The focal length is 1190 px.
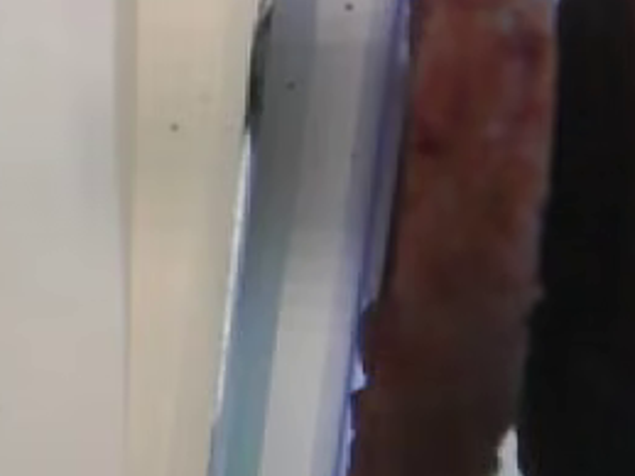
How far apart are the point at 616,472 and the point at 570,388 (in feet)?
0.04

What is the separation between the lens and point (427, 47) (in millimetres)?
132

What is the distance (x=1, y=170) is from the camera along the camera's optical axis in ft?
0.70

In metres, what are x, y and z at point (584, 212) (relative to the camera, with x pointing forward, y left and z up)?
(0.147, -0.032, 0.003)

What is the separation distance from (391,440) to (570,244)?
3.6 cm

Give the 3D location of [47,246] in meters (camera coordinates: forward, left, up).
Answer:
(0.220, 0.050, -0.002)

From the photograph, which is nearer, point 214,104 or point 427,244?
point 427,244

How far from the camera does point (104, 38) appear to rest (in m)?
0.21

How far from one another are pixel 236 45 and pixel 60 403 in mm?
79

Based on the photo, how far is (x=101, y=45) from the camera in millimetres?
207

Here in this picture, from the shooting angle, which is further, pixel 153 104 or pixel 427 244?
pixel 153 104

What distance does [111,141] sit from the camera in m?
0.21

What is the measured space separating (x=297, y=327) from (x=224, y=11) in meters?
0.06

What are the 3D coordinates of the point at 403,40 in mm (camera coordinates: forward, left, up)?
(209, -15, 35)

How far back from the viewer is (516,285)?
12.4cm

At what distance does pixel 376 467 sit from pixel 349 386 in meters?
0.10

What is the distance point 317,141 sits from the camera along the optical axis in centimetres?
21.5

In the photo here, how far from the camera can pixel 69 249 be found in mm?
220

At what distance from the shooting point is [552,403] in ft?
0.41
